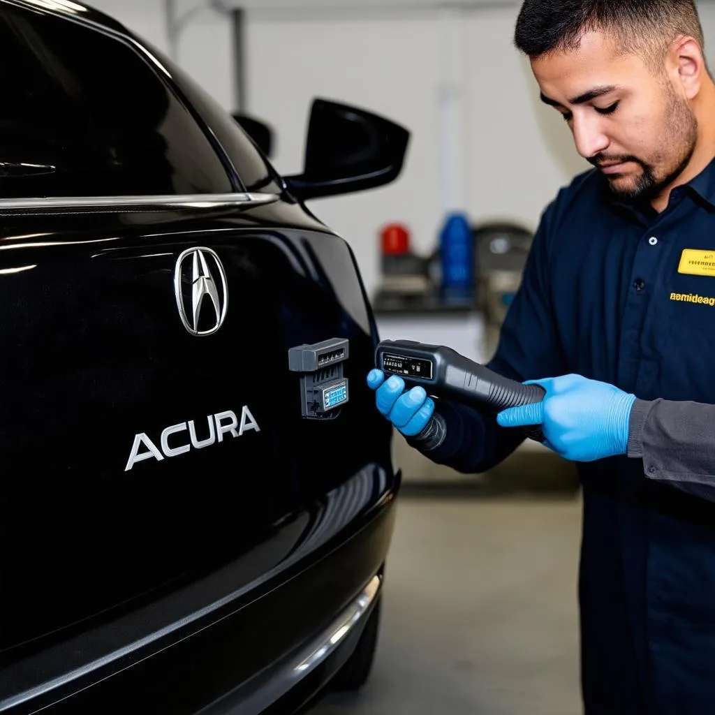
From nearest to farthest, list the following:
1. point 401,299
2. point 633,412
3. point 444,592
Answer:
point 633,412 → point 444,592 → point 401,299

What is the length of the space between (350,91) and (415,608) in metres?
3.09

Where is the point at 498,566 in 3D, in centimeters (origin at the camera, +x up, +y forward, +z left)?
(-72, 311, -49)

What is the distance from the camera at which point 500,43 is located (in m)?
4.83

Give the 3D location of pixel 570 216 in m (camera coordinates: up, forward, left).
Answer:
(0.25, 1.63, -0.38)

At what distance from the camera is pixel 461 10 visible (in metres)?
4.79

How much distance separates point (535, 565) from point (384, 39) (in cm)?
303

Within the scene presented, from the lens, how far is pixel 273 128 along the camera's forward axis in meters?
4.95

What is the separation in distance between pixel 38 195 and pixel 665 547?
106 cm

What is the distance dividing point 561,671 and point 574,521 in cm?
131

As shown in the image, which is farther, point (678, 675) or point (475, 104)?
point (475, 104)

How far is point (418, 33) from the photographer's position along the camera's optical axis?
191 inches

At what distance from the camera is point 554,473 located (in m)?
4.25

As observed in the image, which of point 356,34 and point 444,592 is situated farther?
point 356,34

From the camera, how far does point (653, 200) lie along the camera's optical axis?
4.92 ft

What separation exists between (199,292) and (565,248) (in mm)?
765

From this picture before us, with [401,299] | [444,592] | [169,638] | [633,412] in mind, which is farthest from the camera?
[401,299]

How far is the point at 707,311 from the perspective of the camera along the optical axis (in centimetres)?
137

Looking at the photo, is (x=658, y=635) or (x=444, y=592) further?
(x=444, y=592)

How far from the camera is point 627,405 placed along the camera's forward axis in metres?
1.28

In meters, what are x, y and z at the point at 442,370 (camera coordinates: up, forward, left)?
(-0.02, 1.26, -0.12)

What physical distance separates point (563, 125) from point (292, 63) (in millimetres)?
1502

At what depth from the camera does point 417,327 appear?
416 cm
